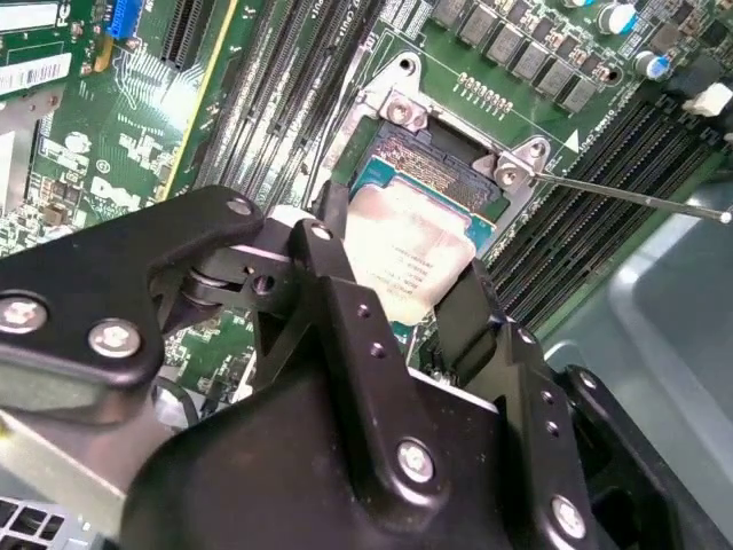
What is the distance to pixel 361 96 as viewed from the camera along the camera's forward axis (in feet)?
0.51

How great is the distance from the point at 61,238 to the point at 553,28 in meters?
0.15

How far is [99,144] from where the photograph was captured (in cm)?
16.9

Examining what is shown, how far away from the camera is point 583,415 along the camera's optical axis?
107mm

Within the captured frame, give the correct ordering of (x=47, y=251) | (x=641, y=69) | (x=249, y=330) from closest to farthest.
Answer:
(x=47, y=251) < (x=641, y=69) < (x=249, y=330)

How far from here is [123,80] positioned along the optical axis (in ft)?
0.51

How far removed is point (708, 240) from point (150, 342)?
187 mm

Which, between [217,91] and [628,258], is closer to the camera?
[217,91]

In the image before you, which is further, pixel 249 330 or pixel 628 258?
pixel 249 330

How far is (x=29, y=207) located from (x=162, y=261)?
0.15m

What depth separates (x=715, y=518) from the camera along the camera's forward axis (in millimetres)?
123

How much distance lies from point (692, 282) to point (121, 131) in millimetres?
216

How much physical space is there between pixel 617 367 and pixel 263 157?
0.509 ft

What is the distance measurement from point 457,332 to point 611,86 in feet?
0.33

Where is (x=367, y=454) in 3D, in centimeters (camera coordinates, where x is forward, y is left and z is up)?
(6.0, 0.0, -2.4)

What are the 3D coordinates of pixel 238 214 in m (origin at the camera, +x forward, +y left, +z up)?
(0.103, 0.028, 0.013)

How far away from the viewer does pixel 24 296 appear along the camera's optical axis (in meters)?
0.06

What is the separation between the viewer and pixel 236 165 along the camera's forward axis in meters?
0.17

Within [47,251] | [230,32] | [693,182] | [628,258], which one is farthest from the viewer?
[628,258]

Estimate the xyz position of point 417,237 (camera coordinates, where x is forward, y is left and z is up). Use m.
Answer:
(0.143, -0.017, 0.011)

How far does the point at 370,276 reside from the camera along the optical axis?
0.15 m

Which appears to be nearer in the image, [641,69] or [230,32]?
[230,32]

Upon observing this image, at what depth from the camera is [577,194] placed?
0.17 meters
